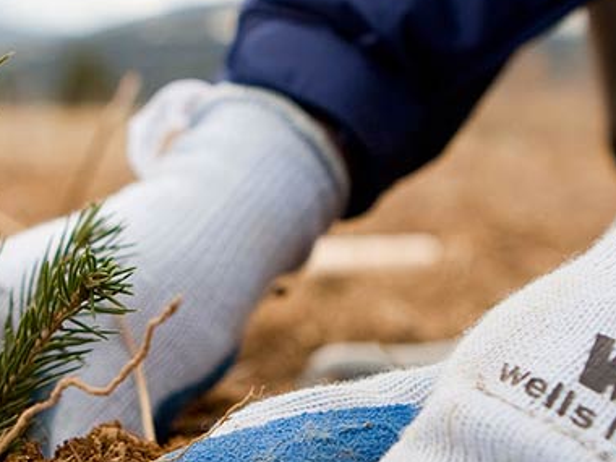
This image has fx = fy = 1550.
Depth check: which is nearer the camera, point (x=0, y=402) or the white knit glove at pixel (x=192, y=242)?
point (x=0, y=402)

Is point (x=394, y=124) less than 9 in out from the lens? Return a boolean.
false

How far does point (x=542, y=349) lie from the point of view of this shot?
approximately 13.2 in

Q: distance between point (x=394, y=124) and the white knit glove at pixel (x=192, y=242)?
approximately 4.2 in

